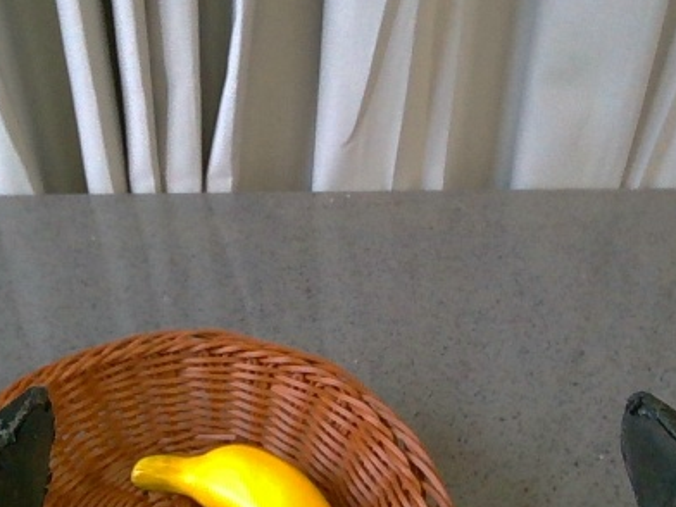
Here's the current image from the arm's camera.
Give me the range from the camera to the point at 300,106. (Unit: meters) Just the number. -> 0.630
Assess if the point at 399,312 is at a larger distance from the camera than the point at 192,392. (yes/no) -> yes
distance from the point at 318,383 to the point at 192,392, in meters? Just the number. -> 0.073
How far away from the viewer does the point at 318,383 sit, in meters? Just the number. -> 0.345
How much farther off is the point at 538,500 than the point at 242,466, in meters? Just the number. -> 0.052
